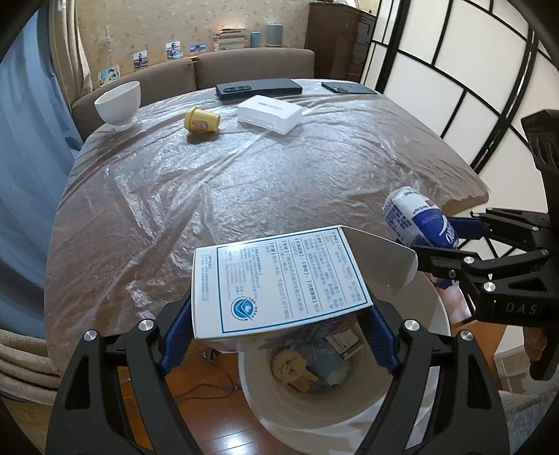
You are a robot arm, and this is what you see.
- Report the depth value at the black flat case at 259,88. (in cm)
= 30.5
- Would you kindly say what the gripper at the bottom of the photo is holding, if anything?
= It is holding a white container with a printed label covered in small text.
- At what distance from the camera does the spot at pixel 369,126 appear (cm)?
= 27.9
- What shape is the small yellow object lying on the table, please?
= It is roughly cylindrical, like a small cup on its side.
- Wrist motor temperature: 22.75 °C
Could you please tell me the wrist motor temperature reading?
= 22.75 °C
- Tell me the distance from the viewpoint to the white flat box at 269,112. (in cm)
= 22.9
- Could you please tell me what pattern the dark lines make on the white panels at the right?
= A grid pattern
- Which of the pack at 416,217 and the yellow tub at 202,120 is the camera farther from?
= yellow tub
